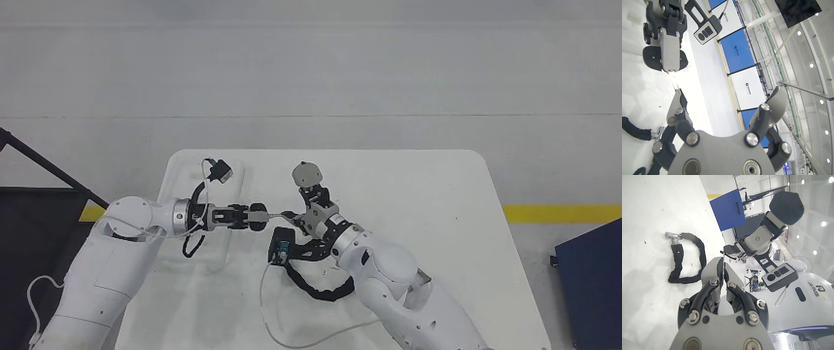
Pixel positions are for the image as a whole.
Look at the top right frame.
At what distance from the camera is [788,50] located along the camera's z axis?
143.61 inches

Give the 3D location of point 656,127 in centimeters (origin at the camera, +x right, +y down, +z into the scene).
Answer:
(-20.4, 13.2, 23.3)

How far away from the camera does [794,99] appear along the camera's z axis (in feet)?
12.50

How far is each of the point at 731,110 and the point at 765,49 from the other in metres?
3.66

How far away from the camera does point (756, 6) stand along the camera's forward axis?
129.75 inches

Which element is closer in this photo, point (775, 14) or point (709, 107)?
point (709, 107)

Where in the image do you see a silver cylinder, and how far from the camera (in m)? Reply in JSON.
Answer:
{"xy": [659, 131], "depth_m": 0.227}

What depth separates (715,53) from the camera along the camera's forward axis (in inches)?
101.77

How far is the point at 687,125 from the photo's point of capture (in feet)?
0.24

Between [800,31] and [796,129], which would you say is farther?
[796,129]

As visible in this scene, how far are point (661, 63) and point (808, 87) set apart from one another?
5206 mm

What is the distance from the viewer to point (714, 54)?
8.322 ft

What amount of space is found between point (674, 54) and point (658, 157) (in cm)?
11.1

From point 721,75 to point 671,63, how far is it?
8.099 feet

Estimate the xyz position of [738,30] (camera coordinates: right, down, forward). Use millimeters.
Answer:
(521, -1953, 2818)

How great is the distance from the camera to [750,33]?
3.85 metres

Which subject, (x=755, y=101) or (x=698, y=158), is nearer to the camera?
(x=698, y=158)

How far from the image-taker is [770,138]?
7.6 cm
